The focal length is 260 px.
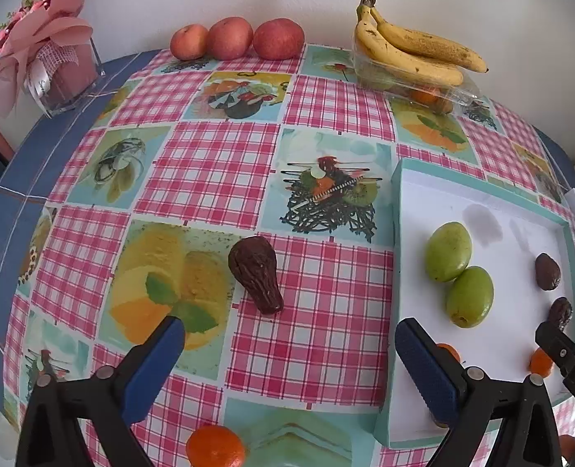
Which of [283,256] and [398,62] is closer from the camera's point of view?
[283,256]

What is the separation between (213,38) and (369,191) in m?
0.324

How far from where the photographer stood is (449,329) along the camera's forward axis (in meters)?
0.163

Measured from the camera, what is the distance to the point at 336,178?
22.3 cm

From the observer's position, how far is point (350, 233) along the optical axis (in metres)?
0.200

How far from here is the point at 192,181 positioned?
0.723ft

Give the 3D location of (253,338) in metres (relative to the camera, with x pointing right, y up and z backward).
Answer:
(-0.024, -0.073, -0.165)

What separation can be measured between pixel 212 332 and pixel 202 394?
1.87 inches

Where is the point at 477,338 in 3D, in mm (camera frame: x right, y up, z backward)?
(162, -87, -158)

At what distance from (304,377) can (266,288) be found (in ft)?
0.225

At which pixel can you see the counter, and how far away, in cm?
(209, 168), 22.7 cm

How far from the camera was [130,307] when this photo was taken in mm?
169

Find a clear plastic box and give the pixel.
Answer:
(449, 97)

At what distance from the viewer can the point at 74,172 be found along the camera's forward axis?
0.231 meters

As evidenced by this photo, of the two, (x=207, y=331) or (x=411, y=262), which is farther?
(x=411, y=262)

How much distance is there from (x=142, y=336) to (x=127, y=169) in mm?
175

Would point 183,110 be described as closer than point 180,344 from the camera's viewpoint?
No

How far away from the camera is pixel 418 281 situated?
180 millimetres

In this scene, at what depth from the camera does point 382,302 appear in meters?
0.177
